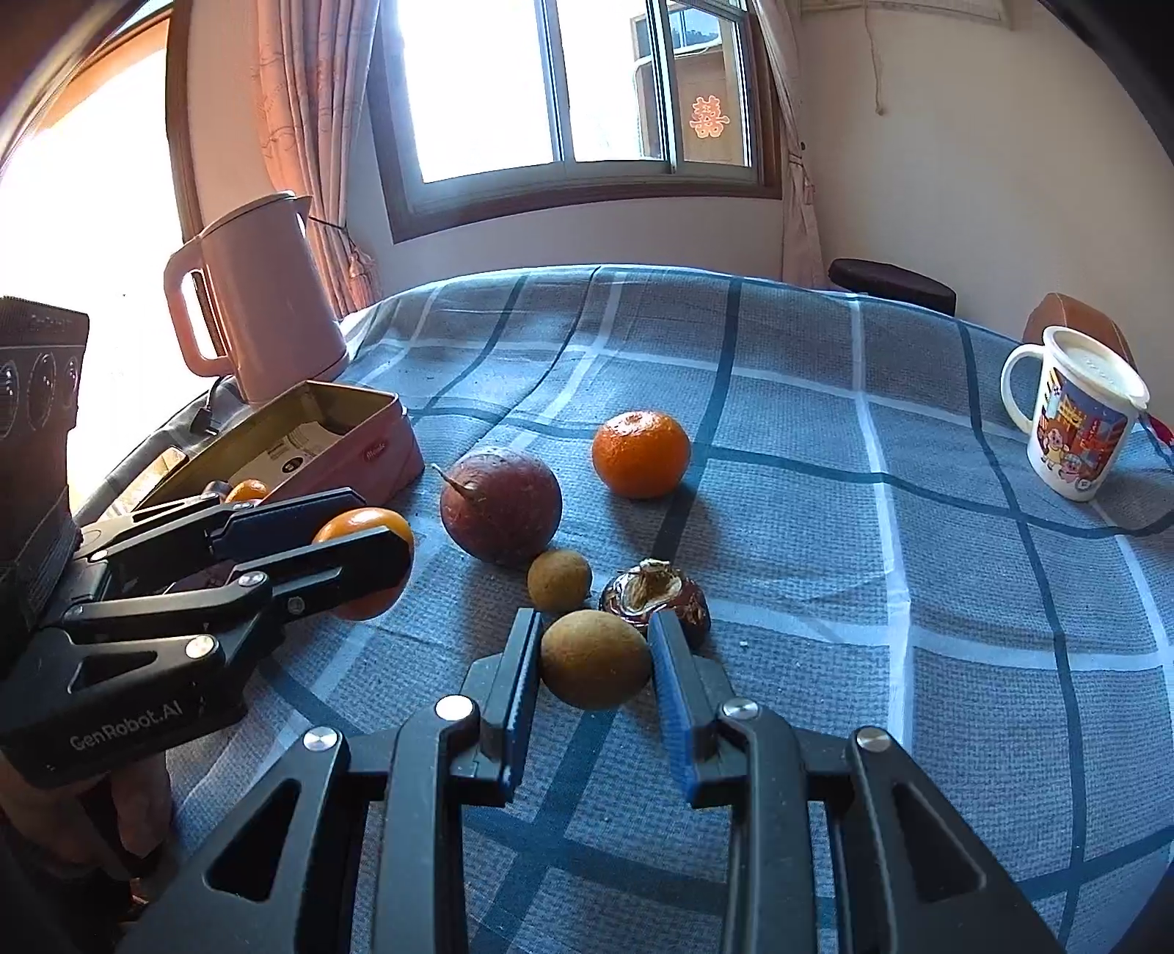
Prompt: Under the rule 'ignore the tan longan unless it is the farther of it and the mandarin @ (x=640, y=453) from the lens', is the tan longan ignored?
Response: yes

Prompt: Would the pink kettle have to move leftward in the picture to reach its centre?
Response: no

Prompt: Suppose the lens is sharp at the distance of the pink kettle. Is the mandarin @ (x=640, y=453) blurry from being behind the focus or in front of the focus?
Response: in front of the focus

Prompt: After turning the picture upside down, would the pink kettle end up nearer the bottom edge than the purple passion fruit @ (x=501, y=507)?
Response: yes

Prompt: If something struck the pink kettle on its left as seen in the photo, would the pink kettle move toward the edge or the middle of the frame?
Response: the middle

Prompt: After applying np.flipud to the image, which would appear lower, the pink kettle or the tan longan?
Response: the pink kettle

